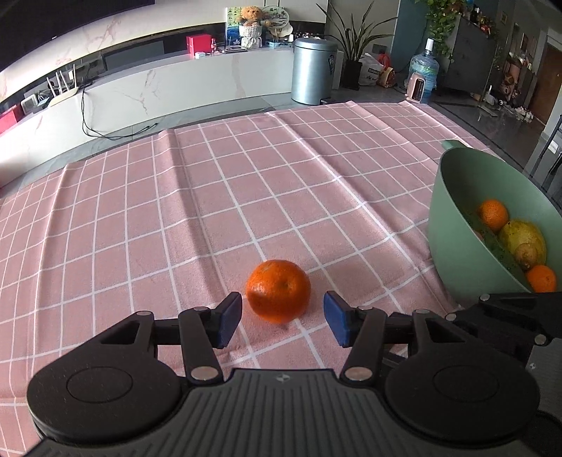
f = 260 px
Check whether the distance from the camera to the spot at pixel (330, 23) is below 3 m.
yes

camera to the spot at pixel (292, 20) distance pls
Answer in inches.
I'd say 53.2 in.

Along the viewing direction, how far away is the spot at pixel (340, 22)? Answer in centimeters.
The depth is 143.0 cm.

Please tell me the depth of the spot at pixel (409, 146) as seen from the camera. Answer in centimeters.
It's 35.7 cm away.

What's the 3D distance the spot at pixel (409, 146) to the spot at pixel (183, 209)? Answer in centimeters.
Close to 33.7 cm.

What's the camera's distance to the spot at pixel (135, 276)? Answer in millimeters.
Depth: 193 mm.

